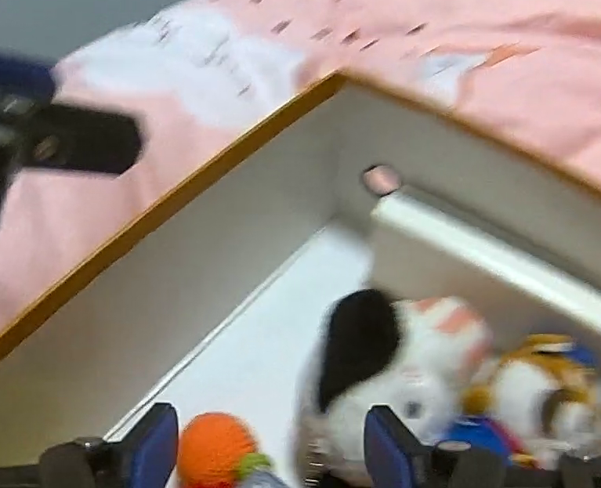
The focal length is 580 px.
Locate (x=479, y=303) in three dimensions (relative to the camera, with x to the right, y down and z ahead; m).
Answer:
(0.090, 0.029, 0.278)

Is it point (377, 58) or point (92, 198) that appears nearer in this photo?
point (92, 198)

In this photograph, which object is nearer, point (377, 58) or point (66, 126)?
point (66, 126)

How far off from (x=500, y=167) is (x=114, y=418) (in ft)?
0.742

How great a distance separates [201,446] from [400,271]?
14.0 cm

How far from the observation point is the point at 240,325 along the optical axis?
0.995 ft

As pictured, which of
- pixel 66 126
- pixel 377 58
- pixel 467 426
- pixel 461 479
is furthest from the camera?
pixel 377 58

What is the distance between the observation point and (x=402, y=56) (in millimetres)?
438

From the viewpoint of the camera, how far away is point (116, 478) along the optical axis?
84 mm

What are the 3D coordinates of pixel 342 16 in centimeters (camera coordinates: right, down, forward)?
(3.8, -20.6, 49.1)

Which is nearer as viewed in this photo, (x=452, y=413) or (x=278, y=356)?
(x=452, y=413)

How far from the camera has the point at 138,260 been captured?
0.754ft

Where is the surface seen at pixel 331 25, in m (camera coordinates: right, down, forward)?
(0.028, -0.191, 0.476)

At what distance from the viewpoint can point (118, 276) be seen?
0.736 ft

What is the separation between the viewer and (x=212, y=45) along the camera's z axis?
15.79 inches

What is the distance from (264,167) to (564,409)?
170mm

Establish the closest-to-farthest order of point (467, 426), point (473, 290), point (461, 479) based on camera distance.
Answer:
point (461, 479), point (467, 426), point (473, 290)

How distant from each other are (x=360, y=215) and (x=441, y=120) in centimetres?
8.9

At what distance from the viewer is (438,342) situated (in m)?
0.233

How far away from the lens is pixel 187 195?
232 mm

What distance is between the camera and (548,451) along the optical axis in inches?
8.23

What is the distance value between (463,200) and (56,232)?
21.0 centimetres

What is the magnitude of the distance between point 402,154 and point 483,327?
0.324 ft
